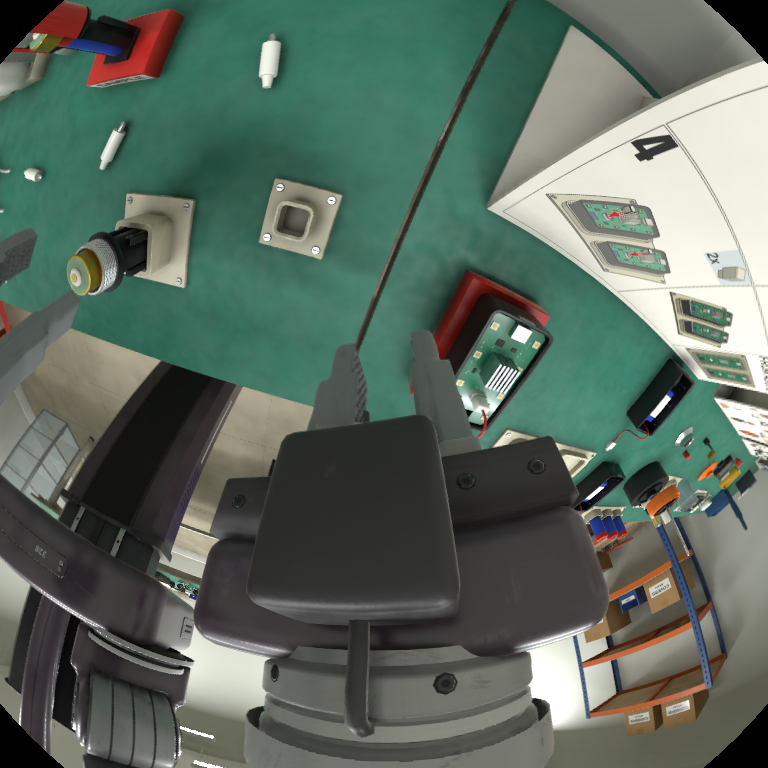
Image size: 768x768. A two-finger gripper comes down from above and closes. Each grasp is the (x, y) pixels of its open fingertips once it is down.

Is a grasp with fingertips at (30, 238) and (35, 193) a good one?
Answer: No

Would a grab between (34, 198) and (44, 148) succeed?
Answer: Yes

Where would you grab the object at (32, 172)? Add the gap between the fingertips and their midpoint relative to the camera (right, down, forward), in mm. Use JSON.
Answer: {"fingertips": [[34, 187], [39, 158]], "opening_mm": 33, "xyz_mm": [-365, -222, 97]}

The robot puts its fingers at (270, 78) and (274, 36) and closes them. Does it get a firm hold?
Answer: No

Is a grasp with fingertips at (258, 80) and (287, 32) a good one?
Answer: No

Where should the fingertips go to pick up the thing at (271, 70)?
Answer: [[248, 65], [296, 59]]

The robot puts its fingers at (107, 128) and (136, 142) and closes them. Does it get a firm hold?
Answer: Yes

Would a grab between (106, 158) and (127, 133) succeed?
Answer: No

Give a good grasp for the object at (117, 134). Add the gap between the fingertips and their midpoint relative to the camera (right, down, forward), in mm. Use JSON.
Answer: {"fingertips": [[108, 132], [123, 156]], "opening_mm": 36, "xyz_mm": [-221, -198, 117]}

